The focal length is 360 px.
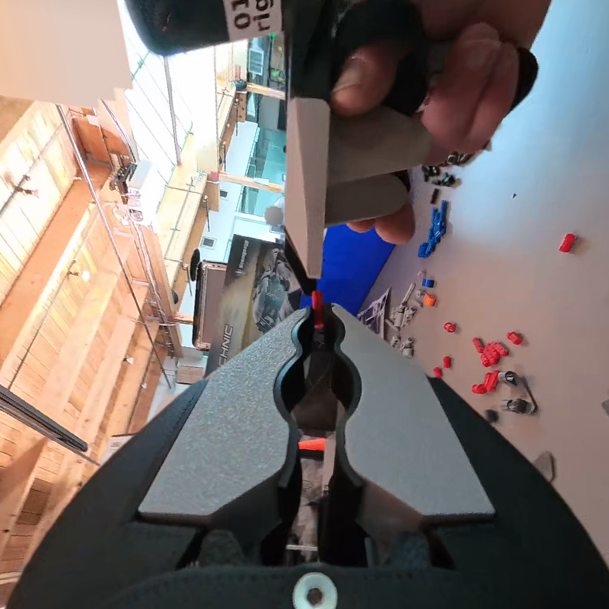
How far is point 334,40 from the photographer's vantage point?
0.15 meters

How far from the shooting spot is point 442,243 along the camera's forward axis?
1.228 feet

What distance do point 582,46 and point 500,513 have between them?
296 mm

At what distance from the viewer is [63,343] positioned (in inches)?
189.23

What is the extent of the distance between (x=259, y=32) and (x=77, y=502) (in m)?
0.24

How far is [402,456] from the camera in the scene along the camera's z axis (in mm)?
70

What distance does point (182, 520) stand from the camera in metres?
0.06

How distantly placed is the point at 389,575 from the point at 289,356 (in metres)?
0.06

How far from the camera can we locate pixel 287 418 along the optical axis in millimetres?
88

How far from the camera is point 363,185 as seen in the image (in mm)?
182

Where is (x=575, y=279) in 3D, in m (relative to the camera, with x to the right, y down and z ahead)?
(0.149, -0.012, 0.196)

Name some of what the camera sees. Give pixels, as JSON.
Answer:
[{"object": "small red pin", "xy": [317, 309]}]

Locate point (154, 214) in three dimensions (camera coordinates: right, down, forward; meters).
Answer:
(-1.926, -1.092, 4.965)

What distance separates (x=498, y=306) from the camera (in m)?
0.26
